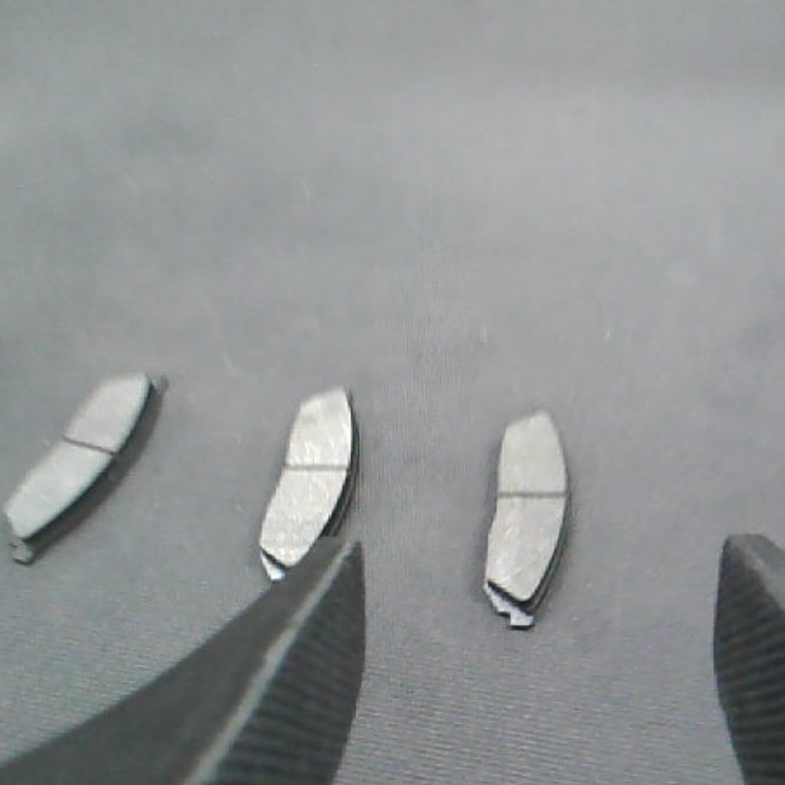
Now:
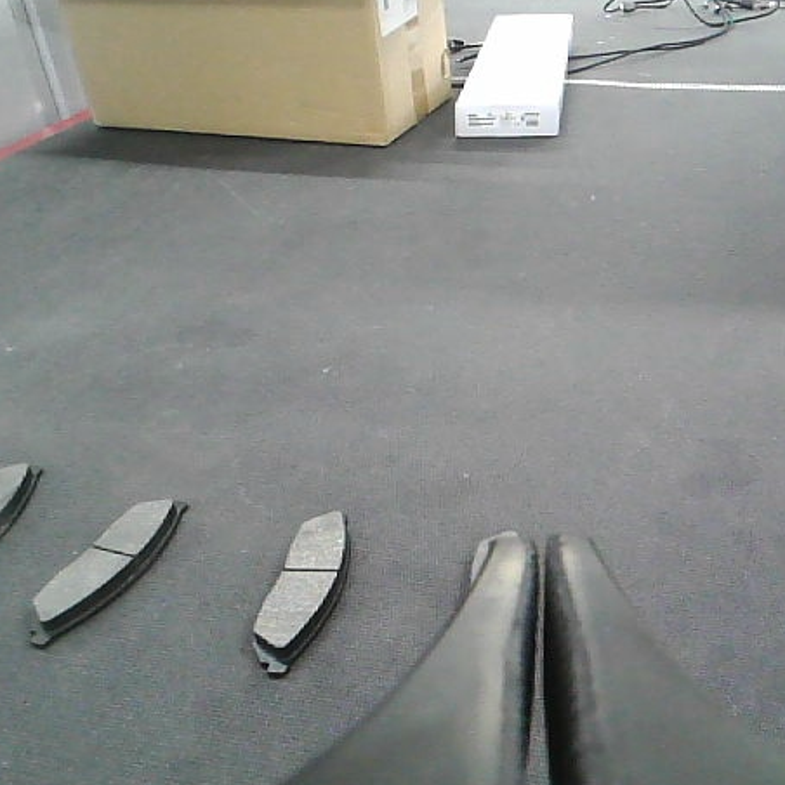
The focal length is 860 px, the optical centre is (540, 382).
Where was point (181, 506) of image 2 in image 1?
[159, 382]
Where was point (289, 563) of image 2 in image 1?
[290, 457]
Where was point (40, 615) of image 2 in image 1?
[18, 530]
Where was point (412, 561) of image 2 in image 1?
[430, 447]
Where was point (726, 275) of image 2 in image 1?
[782, 40]
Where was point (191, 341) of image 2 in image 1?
[143, 150]
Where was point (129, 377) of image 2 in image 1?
[76, 203]
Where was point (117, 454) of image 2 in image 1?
[76, 309]
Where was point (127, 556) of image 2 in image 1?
[106, 454]
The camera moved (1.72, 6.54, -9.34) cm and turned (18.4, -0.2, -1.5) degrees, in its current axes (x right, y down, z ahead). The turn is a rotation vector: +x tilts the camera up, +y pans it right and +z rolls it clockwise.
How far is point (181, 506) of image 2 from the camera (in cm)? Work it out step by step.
Match in image 1: (159, 382)
Lens distortion: small
With the camera's turn undone = (159, 382) rotated by (-18.4, 0.2, 1.5) degrees = (139, 657)
Shift in y = 657 - 506 = 151 px
Pixels from centre = 657 - 382 = 275 px
Depth = (focal length * move down - pixels from centre * move ahead) / shift = (860 * 6.54 - 275 * (-9.34)) / 151 = (5624.4 - (-2568.5)) / 151 = 8192.9 / 151 = 54.3 cm
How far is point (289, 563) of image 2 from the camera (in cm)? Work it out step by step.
Match in image 1: (290, 457)
Lens distortion: small
With the camera's turn undone = (290, 457) rotated by (-18.4, 0.2, 1.5) degrees = (267, 746)
Shift in y = 746 - 563 = 183 px
Pixels from centre = 746 - 382 = 364 px
Depth = (focal length * move down - pixels from centre * move ahead) / shift = (860 * 6.54 - 364 * (-9.34)) / 183 = (5624.4 - (-3399.76)) / 183 = 9024.16 / 183 = 49.3 cm
